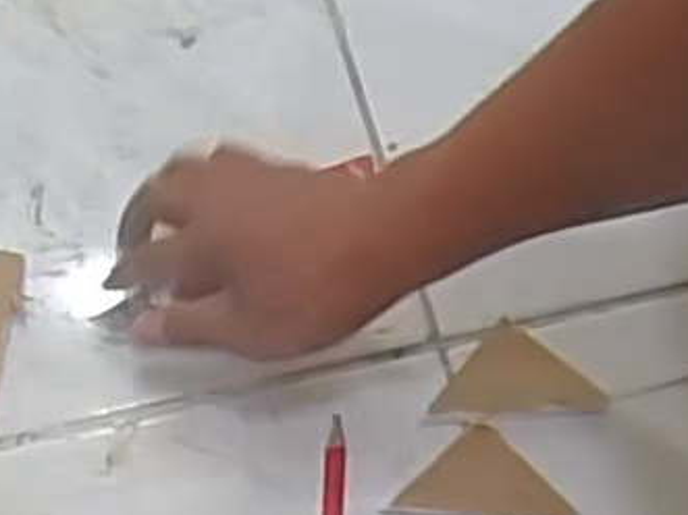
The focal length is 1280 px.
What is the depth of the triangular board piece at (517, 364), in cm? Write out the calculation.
Endpoints: (427, 410), (609, 398)
Physical size ~ 9.4 cm
Size in pixels = sqrt((609 - 427)**2 + (410 - 398)**2) = 182 px
Distance from the camera = focal length * physical size / size in pixels = 1280 * 9.4 / 182 = 66.1 cm
